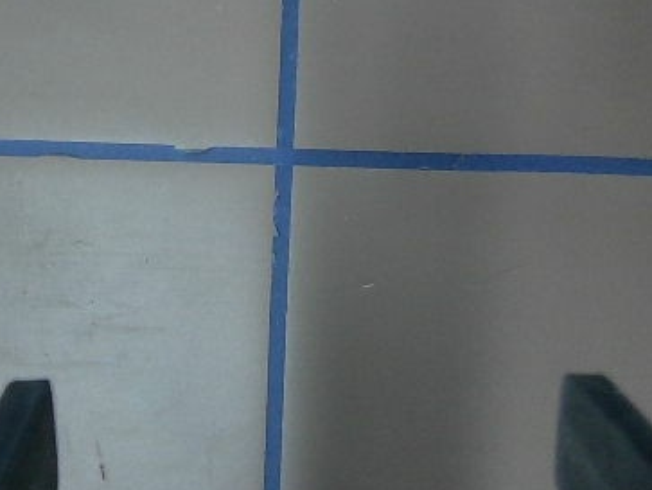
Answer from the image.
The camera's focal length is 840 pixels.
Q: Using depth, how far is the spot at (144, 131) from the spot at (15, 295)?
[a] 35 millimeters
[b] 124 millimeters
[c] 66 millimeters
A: b
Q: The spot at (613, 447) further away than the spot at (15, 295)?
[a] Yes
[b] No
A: b
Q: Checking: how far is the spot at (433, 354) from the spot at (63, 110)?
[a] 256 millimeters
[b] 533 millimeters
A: a
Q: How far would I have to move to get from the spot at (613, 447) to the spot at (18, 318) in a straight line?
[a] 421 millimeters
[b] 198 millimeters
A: a
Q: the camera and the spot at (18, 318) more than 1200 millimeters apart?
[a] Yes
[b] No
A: b
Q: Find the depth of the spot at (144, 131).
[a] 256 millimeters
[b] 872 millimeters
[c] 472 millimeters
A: c
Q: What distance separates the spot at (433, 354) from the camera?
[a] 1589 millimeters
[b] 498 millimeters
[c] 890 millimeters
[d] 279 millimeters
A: b
